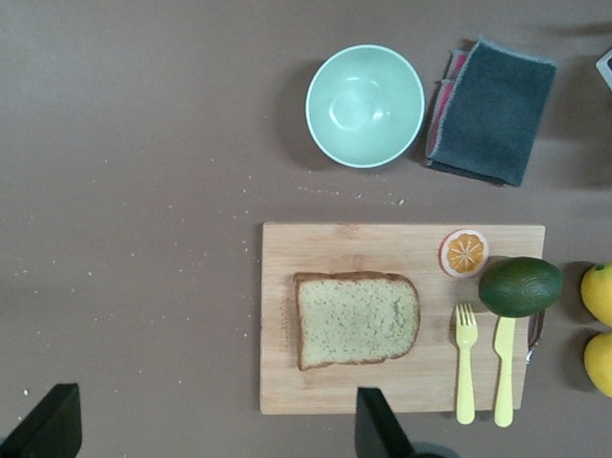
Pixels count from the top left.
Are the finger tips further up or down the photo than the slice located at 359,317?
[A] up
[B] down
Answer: B
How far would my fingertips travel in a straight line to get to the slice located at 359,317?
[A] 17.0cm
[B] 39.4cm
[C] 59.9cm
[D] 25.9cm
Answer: B
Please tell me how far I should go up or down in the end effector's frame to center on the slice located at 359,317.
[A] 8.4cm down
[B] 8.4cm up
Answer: A
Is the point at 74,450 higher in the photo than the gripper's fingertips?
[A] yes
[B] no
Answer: B
